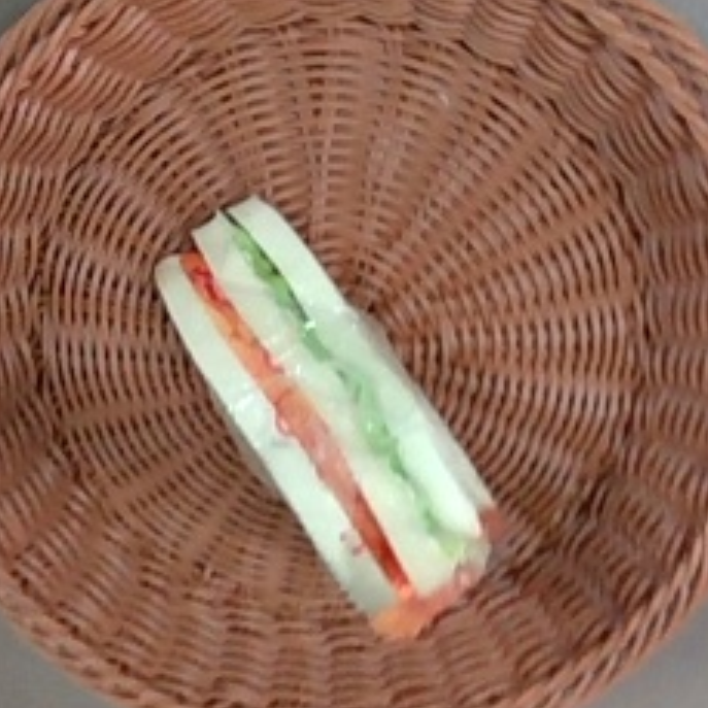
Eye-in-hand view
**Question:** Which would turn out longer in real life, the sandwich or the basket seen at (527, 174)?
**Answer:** The basket

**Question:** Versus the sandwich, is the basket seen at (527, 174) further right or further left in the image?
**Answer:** Right

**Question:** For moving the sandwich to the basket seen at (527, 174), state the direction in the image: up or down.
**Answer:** Up

